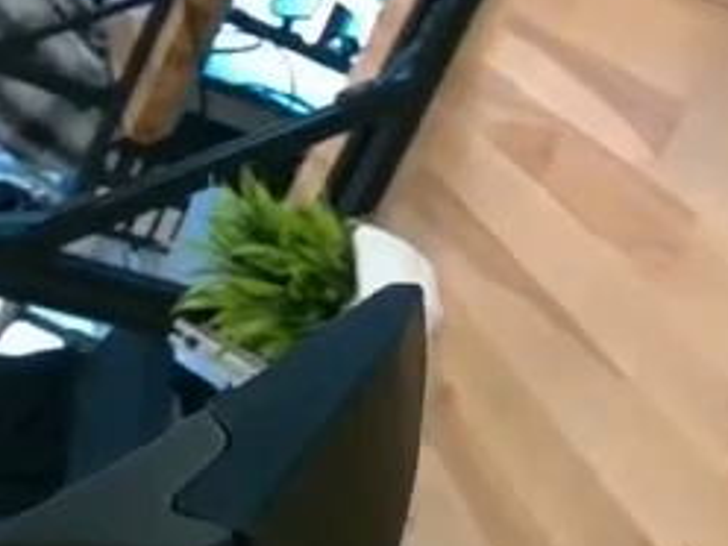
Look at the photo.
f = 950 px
### What is the depth value of the spot at (523, 212)?
58.2cm

### What is the depth value of the spot at (250, 162)?
71.5cm

### What is the depth value of the spot at (547, 218)?
55.8cm

### What is the depth value of the spot at (568, 250)?
53.1cm

### What is the depth value of the spot at (7, 57)?
196.5cm

### What is the depth value of the spot at (233, 453)?
6.9cm

### Tell me the distance from the viewpoint to the spot at (356, 529).
8.1cm

